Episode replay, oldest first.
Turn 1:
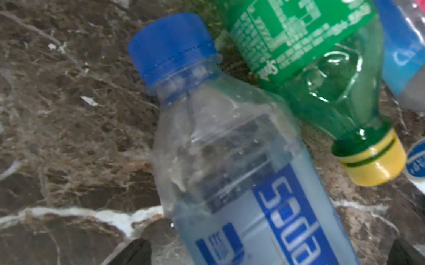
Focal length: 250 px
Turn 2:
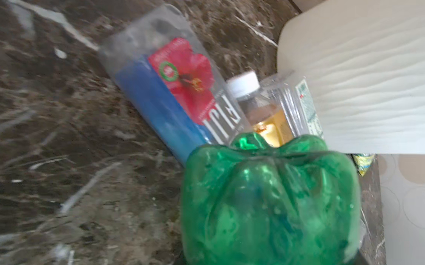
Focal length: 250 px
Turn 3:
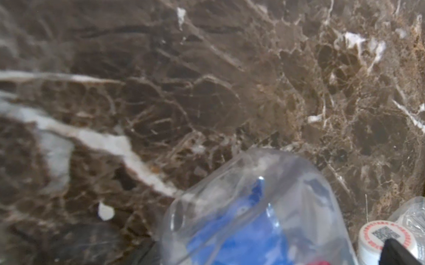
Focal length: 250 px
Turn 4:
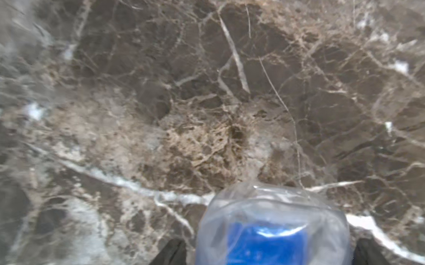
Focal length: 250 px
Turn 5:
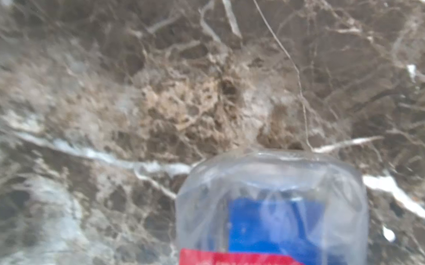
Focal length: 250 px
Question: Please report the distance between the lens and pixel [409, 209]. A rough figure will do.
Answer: Depth: 10 centimetres.

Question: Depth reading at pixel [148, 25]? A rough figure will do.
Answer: Close to 11 centimetres.

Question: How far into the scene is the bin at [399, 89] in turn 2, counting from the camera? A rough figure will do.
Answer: I'd say 23 centimetres.

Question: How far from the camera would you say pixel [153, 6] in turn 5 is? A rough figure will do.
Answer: About 11 centimetres.

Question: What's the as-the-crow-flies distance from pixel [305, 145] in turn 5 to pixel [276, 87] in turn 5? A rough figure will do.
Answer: Around 3 centimetres, point to point.

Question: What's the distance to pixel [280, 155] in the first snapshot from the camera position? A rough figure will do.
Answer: 9 centimetres or so.

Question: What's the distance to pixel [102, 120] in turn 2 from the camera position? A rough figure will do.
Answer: About 20 centimetres.

